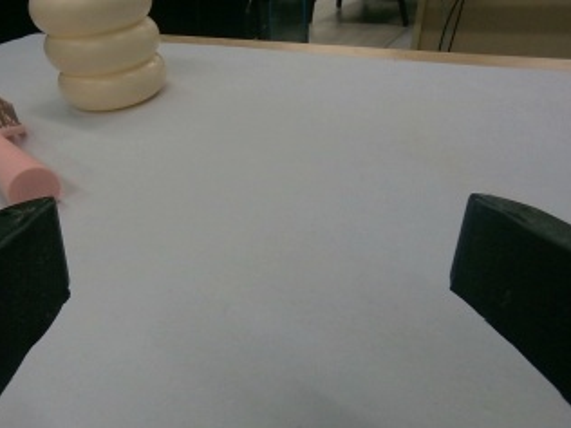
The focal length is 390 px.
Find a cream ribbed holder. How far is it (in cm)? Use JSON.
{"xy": [102, 31], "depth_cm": 31.7}
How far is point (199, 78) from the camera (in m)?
0.405
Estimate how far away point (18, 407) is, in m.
0.143
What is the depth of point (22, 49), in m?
0.603
